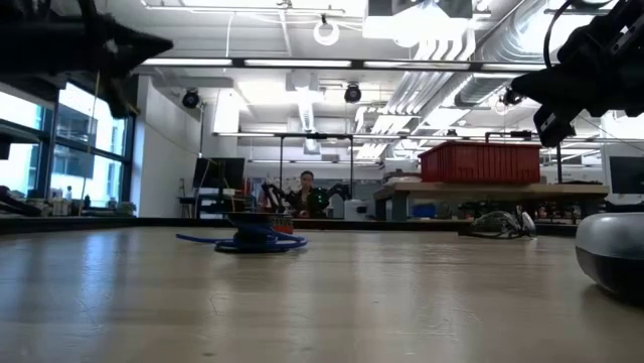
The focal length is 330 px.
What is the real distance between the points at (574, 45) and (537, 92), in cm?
10.2
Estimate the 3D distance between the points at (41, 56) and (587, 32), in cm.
63.7
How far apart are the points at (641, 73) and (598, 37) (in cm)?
6.2
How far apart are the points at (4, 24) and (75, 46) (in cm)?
6.9
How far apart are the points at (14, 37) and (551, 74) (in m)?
0.60
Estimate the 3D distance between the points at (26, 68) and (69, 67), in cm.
4.1
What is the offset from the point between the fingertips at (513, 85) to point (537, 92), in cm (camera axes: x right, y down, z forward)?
2.2, 1.1, -1.0
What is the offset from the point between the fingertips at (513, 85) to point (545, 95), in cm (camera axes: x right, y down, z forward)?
3.4, 1.3, -0.5
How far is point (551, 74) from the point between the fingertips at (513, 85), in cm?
3.9
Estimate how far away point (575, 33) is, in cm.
40.2
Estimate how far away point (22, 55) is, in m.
0.37
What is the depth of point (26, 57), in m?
0.37
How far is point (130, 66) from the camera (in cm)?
42.4
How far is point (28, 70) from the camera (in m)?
0.38
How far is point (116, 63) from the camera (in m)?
0.42
